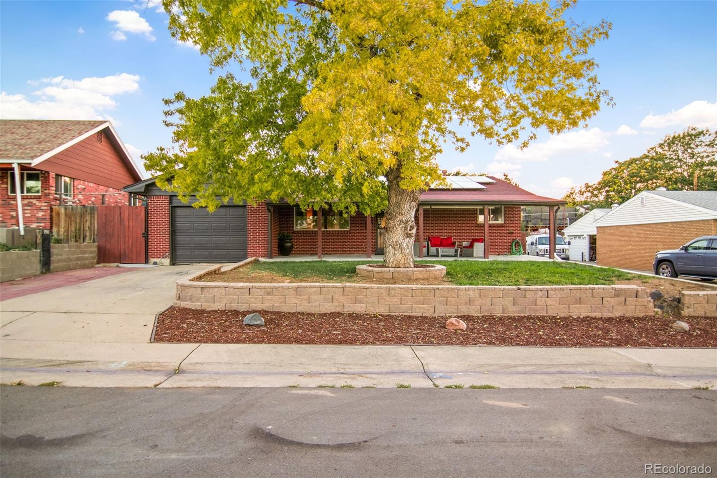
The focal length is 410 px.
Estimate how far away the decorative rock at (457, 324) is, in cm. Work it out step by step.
Opposite edges: (445, 324), (466, 325)
Physical span ≈ 34.7 cm
Apparent span = √((466 − 445)² + (325 − 324)²) = 21 px
Distance = focal length × physical span / apparent span = 410 × 34.7 / 21 = 677.5 cm
